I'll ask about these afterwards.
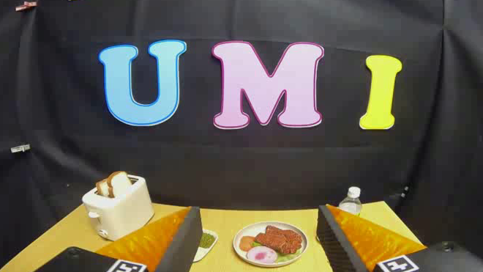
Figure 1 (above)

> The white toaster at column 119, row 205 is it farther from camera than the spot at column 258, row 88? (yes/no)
no
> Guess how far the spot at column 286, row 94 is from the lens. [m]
0.772
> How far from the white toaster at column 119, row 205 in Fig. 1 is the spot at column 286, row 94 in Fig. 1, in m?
0.653
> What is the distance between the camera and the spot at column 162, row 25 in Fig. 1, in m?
0.718
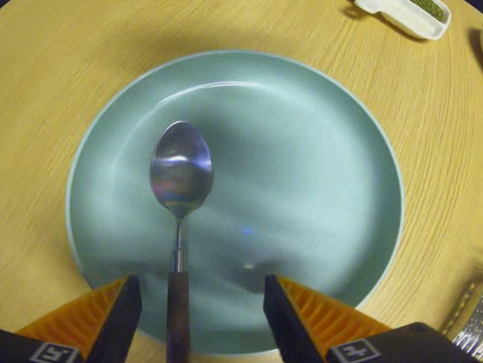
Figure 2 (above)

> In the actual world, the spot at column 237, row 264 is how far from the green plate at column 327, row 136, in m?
0.110
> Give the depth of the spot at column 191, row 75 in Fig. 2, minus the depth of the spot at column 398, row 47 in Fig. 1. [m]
-0.530
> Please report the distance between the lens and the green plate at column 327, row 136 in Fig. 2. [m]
0.182
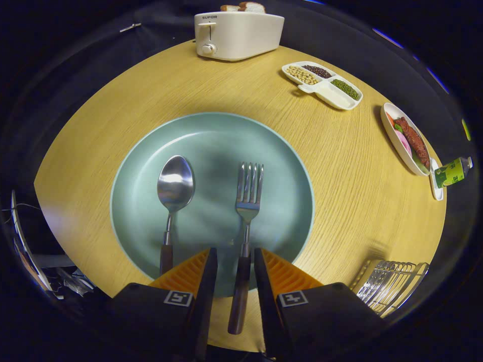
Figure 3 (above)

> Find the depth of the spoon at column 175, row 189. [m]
0.159
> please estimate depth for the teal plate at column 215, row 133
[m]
0.180
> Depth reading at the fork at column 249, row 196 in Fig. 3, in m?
0.163
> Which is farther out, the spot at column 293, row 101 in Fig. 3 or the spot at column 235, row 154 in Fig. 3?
spot at column 293, row 101 in Fig. 3
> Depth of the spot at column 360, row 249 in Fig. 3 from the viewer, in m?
0.157
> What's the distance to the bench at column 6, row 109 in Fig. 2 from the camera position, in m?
0.176
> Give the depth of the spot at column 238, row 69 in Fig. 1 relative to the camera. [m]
0.753
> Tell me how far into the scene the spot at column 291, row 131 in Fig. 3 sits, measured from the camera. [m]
0.205
